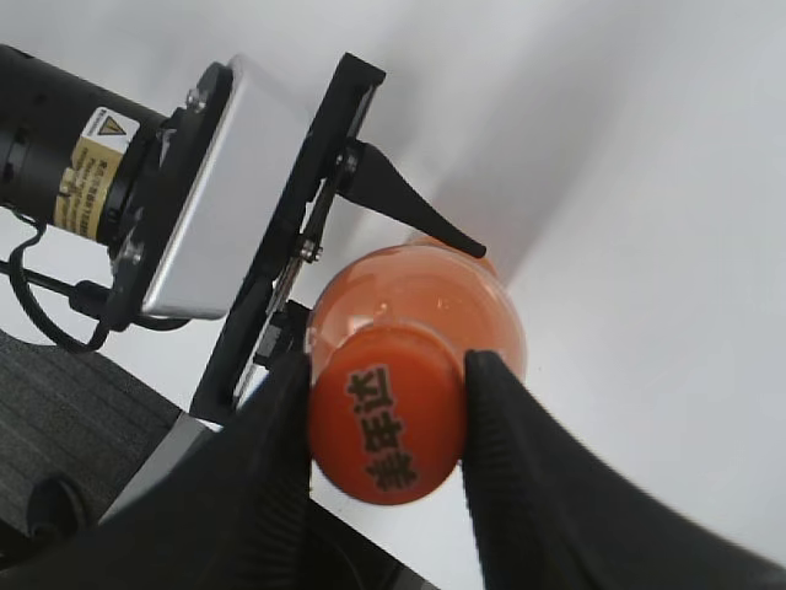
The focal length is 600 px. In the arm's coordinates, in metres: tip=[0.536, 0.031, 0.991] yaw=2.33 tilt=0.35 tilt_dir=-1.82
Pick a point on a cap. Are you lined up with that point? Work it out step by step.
Cap: at (387, 430)
Spot straight below the gripper: (390, 398)
Error right in the picture: about 0.003 m
Error up in the picture: about 0.000 m
Picture right, in the arm's axes = (cos(yaw), sin(yaw)) = (cos(2.33), sin(2.33)) = (-0.688, 0.725)
Picture up, in the arm's axes = (-sin(yaw), cos(yaw)) = (-0.725, -0.688)
Move = error right * picture right + error up * picture up = 0.003 * (-0.688, 0.725) + 0.000 * (-0.725, -0.688) = (-0.002, 0.002) m
Target = tip + move = (0.536, 0.031) + (-0.002, 0.002) = (0.534, 0.033) m
Length of the move = sqrt((-0.002)^2 + 0.002^2) = 0.003 m
Lined up (within 0.02 m)? 0.003 < 0.02, so yes
